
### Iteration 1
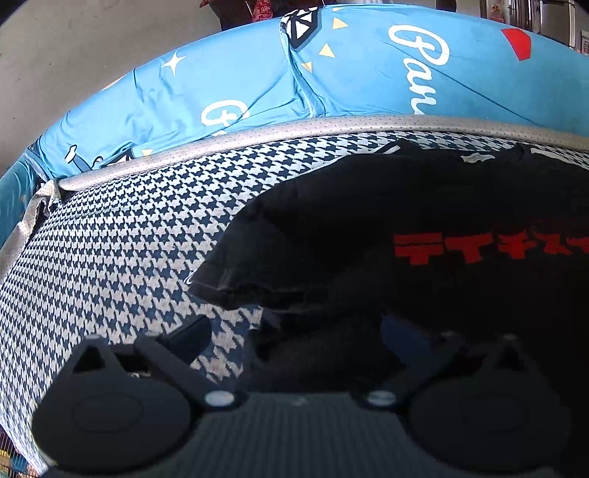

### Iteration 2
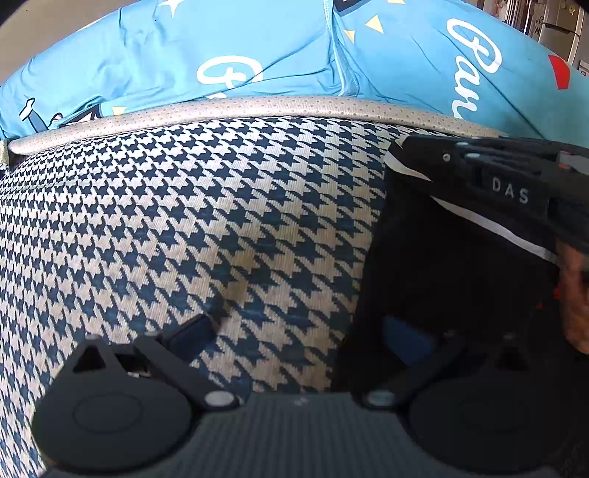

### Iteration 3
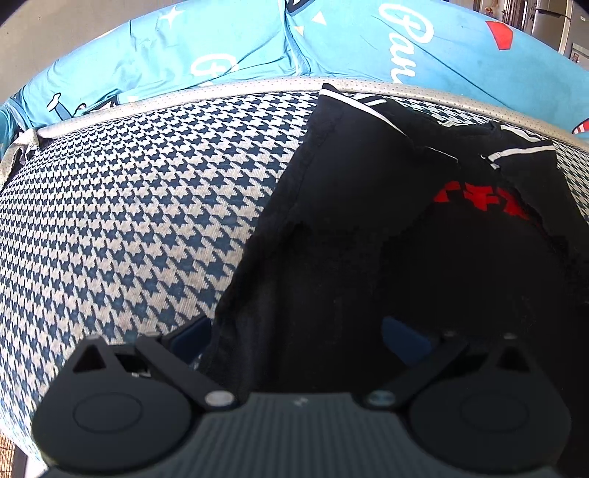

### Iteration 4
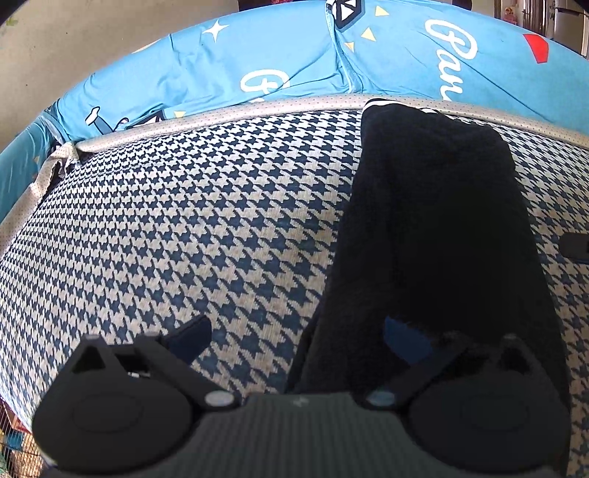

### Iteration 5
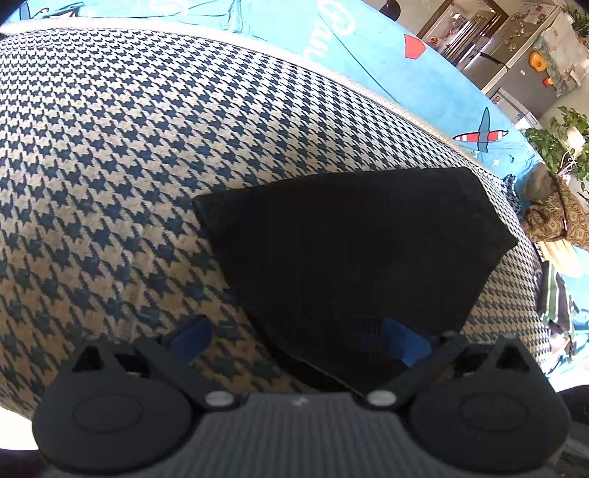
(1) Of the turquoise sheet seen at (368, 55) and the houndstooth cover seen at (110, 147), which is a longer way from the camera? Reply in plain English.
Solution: Probably the turquoise sheet.
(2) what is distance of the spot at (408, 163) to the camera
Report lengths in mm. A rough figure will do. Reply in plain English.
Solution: The depth is 379 mm.
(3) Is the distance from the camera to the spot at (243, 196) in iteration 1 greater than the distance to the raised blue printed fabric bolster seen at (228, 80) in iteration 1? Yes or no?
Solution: No.
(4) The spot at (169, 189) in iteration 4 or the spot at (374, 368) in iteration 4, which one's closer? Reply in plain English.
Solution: The spot at (374, 368) in iteration 4.
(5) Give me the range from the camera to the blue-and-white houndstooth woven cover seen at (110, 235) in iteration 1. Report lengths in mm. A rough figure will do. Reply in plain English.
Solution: Maybe 312 mm.
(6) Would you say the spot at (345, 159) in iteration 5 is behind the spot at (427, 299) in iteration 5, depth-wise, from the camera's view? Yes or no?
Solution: Yes.
